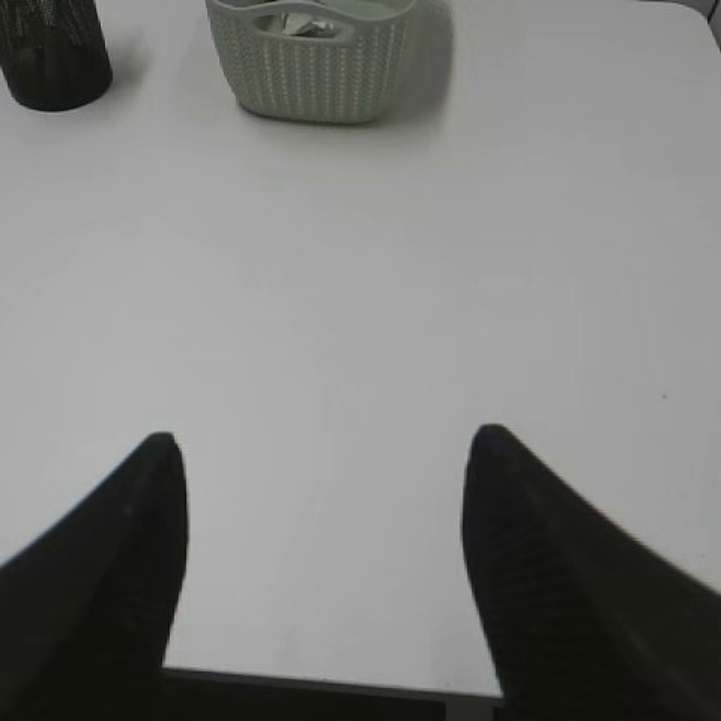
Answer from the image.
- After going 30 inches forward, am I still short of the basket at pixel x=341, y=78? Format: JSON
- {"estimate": false}
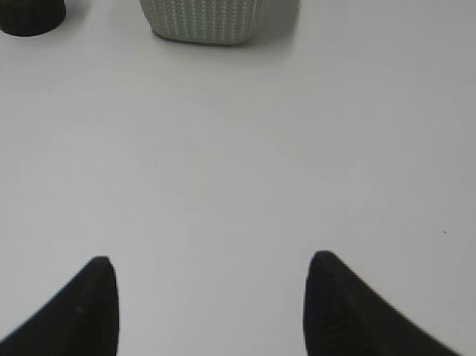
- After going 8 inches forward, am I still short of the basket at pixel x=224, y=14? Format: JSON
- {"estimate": true}
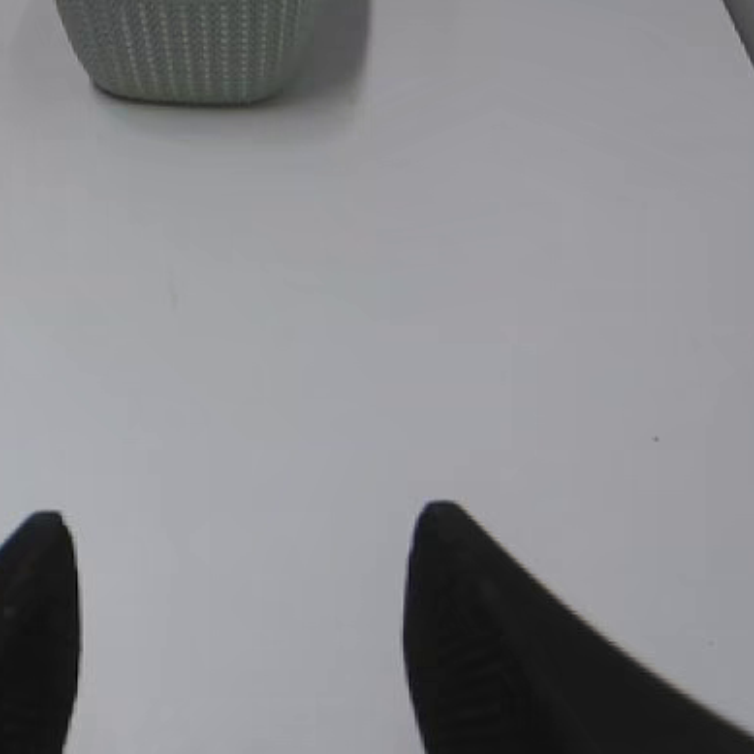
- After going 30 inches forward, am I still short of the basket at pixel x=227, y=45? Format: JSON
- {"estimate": false}
